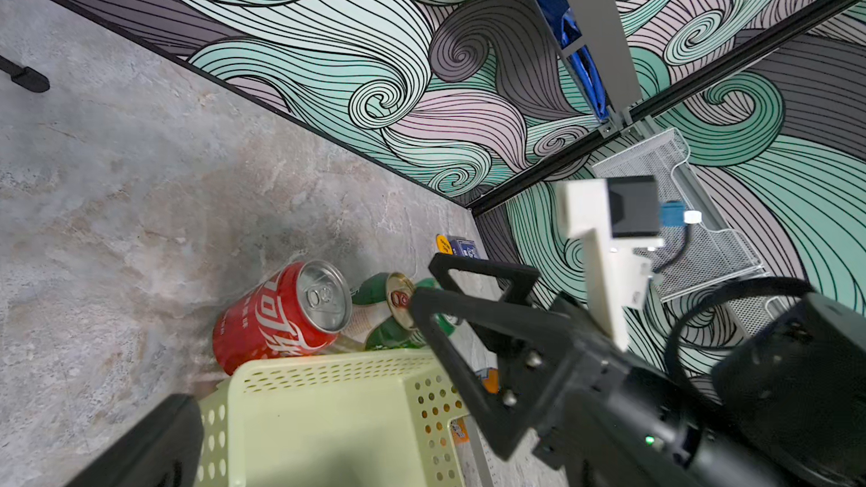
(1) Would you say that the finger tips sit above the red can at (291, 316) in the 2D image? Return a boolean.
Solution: false
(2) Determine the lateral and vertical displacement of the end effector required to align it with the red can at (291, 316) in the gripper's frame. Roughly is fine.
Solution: 6 cm to the left, then 10 cm down
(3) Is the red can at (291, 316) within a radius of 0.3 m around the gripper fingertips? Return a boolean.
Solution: true
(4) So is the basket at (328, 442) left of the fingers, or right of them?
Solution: left
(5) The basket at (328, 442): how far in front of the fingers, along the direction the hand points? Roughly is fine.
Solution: about 16 cm
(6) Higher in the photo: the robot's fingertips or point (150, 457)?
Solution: the robot's fingertips
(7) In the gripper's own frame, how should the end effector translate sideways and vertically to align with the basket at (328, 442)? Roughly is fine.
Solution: 5 cm to the left, then 27 cm down
